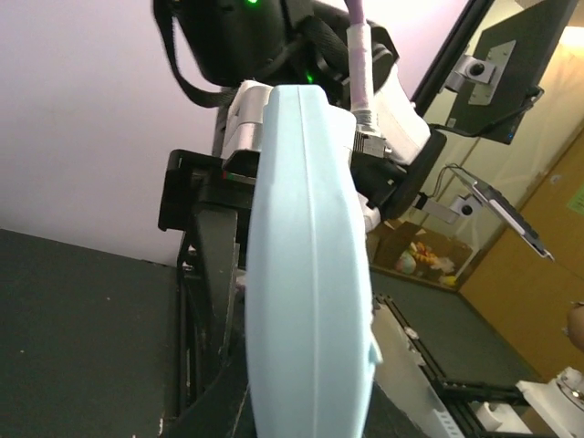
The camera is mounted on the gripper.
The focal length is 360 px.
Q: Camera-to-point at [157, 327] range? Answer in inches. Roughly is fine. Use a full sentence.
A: The point at [157, 327] has a depth from the camera of 22 inches.
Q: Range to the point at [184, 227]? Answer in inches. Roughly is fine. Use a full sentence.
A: The estimated depth of the point at [184, 227] from the camera is 8 inches.
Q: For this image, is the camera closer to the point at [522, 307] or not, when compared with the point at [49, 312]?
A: No.
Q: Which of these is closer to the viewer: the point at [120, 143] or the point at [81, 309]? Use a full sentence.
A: Comparing how far the point at [120, 143] and the point at [81, 309] are from the camera, the nearer is the point at [81, 309].
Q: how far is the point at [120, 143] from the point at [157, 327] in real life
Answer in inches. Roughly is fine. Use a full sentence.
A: The straight-line distance between the point at [157, 327] and the point at [120, 143] is 13 inches.
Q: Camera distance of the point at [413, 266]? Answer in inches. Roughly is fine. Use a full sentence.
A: From the lens, the point at [413, 266] is about 141 inches away.
